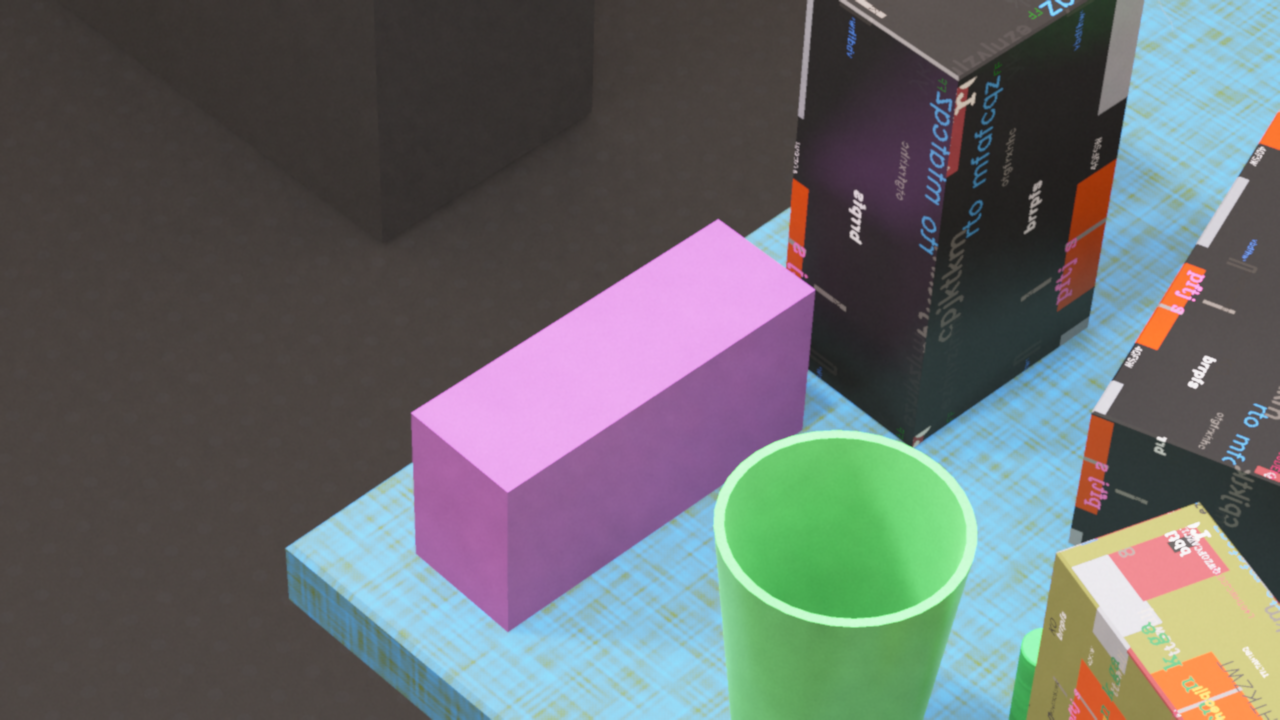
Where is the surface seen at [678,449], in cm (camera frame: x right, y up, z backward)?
(1.3, -3.0, -109.6)

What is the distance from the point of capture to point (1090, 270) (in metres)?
1.165

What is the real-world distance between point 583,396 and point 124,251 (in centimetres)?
131.6

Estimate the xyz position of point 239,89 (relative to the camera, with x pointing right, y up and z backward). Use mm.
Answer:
(-288, 194, -2379)

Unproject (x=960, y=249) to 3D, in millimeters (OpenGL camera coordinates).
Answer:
(105, 36, -1088)

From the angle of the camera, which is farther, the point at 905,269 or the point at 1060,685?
the point at 905,269

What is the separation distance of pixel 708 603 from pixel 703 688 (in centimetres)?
3.6

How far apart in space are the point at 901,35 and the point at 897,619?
0.660 ft

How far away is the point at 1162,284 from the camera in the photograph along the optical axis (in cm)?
120.7

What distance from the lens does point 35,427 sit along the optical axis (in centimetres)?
220.9

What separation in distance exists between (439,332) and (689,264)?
118.4cm

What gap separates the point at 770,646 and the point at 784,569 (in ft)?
0.209

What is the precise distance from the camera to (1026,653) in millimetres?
1016

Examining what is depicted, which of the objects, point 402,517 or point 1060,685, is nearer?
point 1060,685

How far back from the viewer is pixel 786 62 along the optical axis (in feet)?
8.192

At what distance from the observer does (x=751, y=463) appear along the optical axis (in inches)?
38.74

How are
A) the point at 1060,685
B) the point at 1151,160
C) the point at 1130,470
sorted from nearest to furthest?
the point at 1060,685 < the point at 1130,470 < the point at 1151,160

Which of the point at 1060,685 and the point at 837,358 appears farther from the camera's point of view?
the point at 837,358

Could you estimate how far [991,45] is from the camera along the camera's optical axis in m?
1.038

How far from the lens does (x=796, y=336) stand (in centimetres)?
111.1

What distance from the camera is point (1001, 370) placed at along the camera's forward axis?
115.9cm

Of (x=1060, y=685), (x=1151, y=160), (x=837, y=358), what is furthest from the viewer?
(x=1151, y=160)

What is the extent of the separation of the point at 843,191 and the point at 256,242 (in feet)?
4.219
